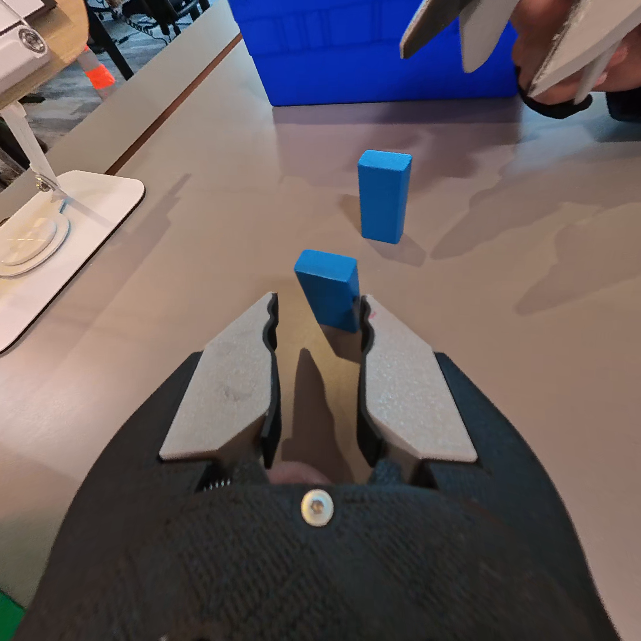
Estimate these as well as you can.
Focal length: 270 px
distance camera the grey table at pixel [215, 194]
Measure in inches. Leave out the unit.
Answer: 10.9
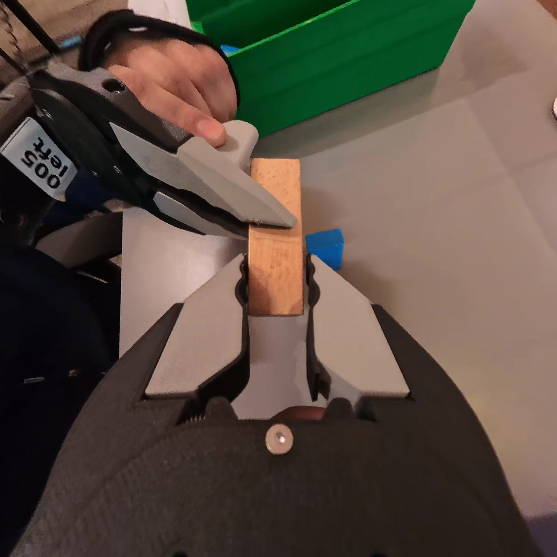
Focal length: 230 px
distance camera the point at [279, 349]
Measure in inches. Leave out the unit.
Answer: 9.1
